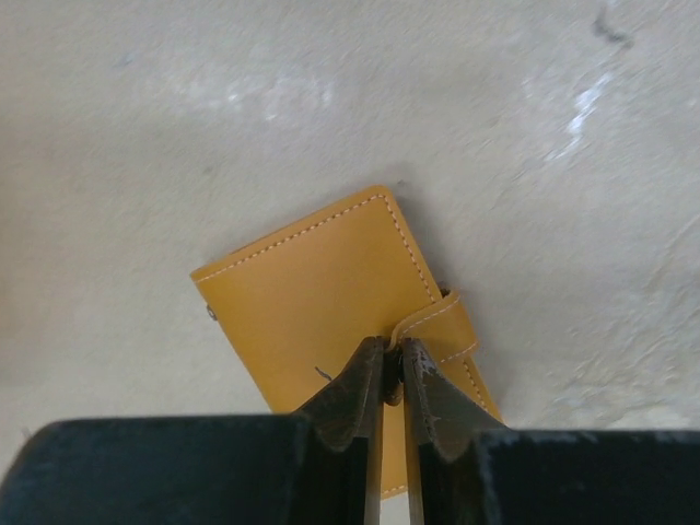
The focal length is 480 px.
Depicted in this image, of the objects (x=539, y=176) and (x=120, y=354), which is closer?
(x=539, y=176)

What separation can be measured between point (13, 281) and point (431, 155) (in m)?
0.174

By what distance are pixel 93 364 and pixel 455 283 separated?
0.154m

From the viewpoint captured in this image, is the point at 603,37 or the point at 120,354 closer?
the point at 603,37

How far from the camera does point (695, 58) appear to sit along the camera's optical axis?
128 millimetres

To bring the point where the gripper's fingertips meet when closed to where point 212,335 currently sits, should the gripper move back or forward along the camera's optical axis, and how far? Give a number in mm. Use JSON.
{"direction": "forward", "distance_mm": 44}

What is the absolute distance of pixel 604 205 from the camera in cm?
14.5

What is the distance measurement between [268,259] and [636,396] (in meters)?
0.138

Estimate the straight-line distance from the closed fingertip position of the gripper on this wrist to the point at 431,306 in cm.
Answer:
1.9

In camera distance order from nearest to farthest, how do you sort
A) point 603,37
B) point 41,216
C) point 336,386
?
point 336,386 → point 603,37 → point 41,216

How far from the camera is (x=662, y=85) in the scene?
132 mm

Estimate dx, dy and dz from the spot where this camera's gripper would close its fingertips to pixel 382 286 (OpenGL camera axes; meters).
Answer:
(-0.004, 0.021, -0.007)

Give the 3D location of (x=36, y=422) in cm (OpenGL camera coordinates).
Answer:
(-13.9, -7.2, -22.5)

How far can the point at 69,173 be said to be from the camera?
0.605ft

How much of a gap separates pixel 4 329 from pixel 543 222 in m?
0.220

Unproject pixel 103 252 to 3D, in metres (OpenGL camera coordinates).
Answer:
(-0.093, 0.004, -0.191)

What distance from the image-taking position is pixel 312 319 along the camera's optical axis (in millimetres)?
161

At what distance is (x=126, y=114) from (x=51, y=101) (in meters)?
0.028

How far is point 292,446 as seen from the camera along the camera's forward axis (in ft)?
0.108

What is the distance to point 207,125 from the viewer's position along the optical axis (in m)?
0.167

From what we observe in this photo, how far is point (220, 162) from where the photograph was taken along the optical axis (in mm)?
170

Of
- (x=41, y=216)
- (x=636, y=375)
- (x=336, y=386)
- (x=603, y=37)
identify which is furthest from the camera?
(x=41, y=216)

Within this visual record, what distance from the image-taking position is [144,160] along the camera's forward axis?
0.578ft

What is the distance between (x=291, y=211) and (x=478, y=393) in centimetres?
9.1

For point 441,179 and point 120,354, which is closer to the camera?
point 441,179

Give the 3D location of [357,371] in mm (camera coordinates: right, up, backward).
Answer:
(2, -25, -109)

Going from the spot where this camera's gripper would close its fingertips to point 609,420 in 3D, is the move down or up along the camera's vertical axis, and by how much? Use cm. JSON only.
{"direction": "down", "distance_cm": 3.0}
